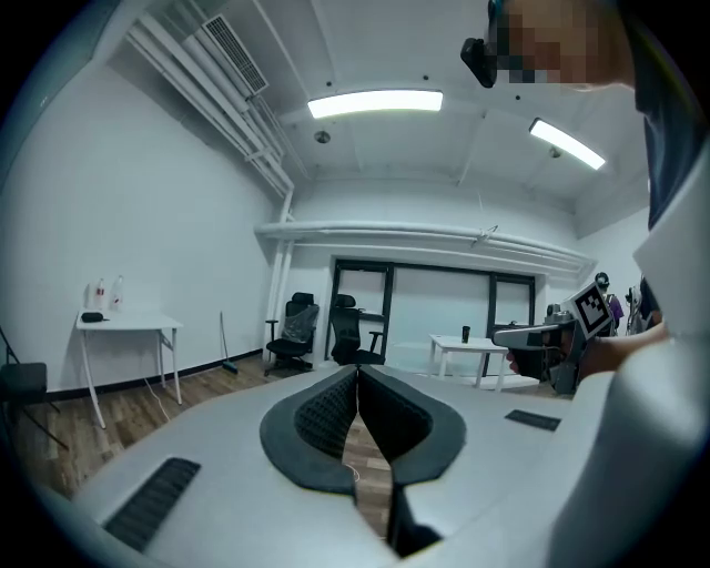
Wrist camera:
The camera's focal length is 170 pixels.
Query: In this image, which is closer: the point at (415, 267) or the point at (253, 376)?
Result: the point at (253, 376)
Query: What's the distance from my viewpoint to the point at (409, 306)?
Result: about 265 centimetres
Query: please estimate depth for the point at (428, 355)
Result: about 248 centimetres
